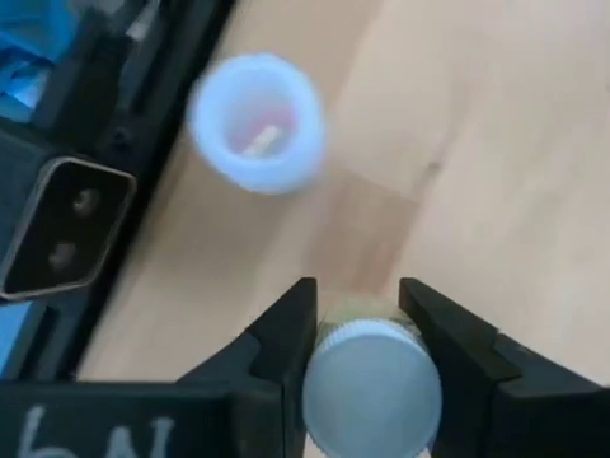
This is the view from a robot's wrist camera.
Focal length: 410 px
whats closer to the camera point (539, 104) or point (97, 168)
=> The nearer one is point (97, 168).
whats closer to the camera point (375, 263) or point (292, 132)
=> The nearer one is point (292, 132).
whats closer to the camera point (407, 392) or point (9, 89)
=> The nearer one is point (407, 392).
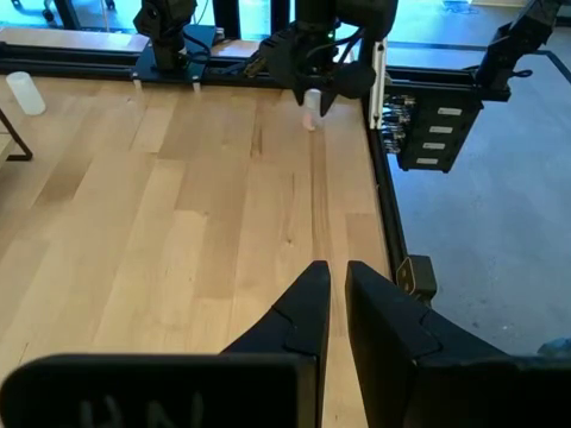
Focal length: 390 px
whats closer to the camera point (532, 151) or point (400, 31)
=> The nearer one is point (532, 151).
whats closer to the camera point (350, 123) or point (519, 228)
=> The nearer one is point (350, 123).
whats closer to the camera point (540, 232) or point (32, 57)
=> The nearer one is point (32, 57).
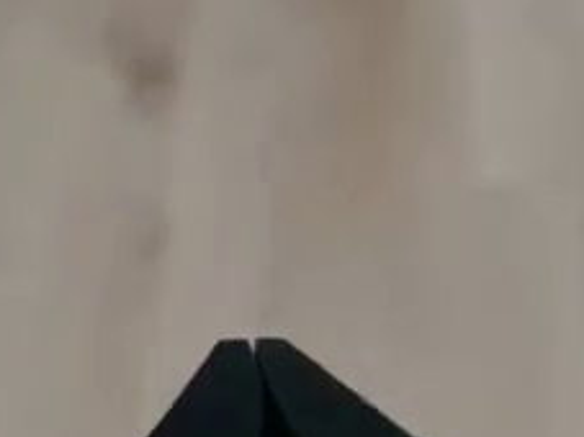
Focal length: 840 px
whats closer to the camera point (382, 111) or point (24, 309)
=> The nearer one is point (24, 309).
